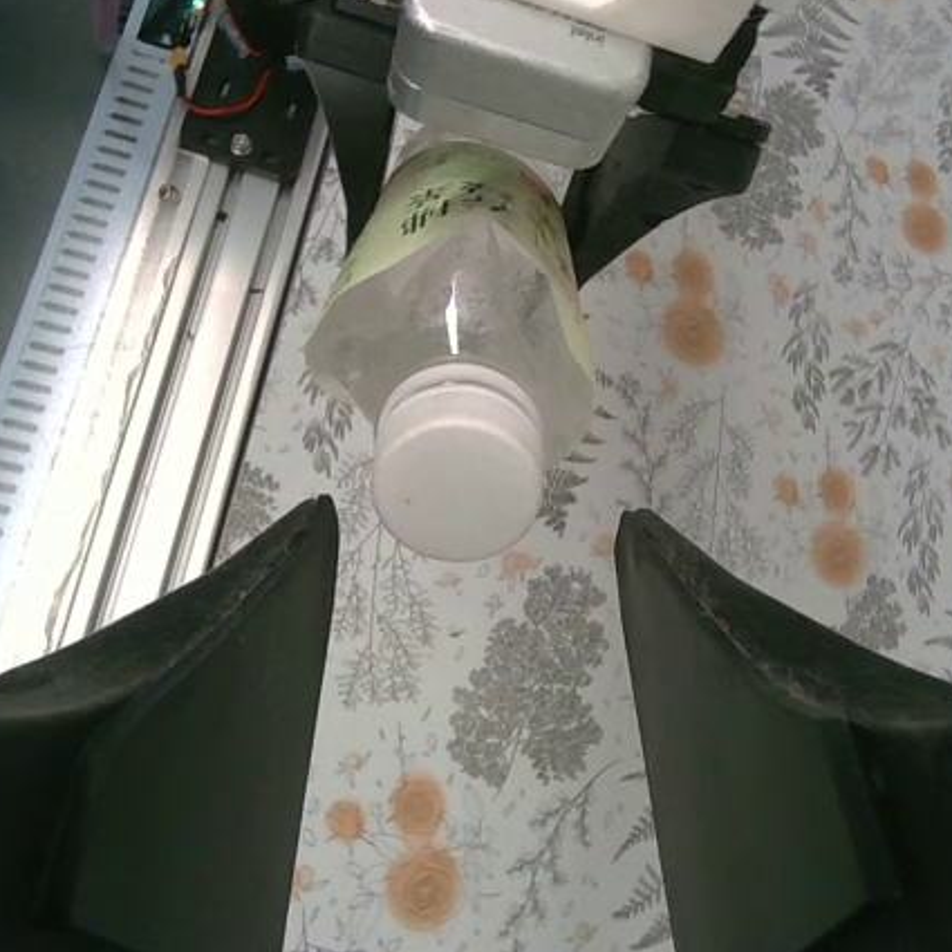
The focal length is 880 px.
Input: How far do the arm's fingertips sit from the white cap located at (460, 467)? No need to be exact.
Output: 11 millimeters
